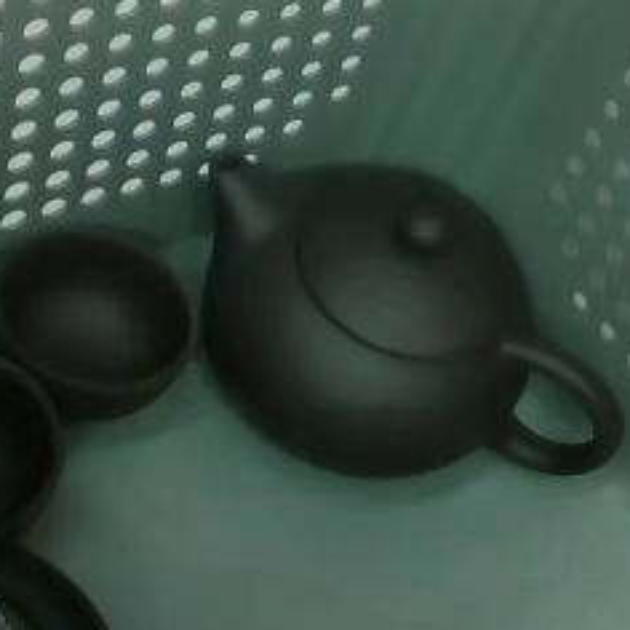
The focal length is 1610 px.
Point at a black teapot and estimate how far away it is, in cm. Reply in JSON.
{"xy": [369, 308], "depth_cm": 37.2}
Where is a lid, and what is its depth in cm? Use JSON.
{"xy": [409, 268], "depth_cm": 37.7}
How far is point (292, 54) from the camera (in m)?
0.376
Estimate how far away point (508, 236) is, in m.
0.423
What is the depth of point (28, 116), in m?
0.348
